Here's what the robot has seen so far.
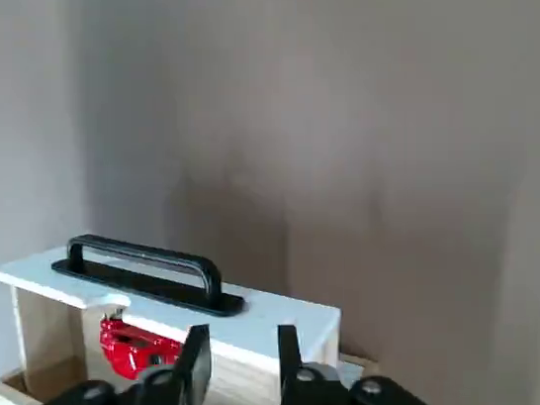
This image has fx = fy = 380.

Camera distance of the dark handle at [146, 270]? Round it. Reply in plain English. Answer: The camera sees the dark handle at [146, 270] at a depth of 33 centimetres.
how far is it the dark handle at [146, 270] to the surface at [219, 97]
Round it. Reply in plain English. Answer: The segment joining the dark handle at [146, 270] and the surface at [219, 97] has a length of 20 centimetres.
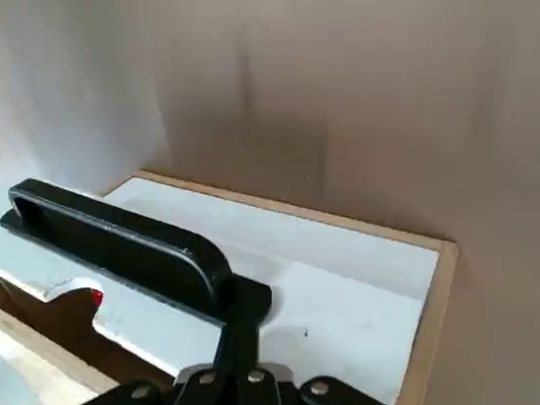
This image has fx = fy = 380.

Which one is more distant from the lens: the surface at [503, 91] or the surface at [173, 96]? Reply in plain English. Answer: Seen from the camera, of the surface at [503, 91] and the surface at [173, 96] the further one is the surface at [173, 96].
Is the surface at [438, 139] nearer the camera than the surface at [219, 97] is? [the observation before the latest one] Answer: Yes.
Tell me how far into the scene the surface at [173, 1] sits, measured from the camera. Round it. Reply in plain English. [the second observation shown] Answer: The surface at [173, 1] lies at roughly 29 centimetres from the camera.
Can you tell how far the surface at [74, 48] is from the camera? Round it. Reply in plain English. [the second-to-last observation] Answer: Measured from the camera, the surface at [74, 48] is 51 centimetres away.
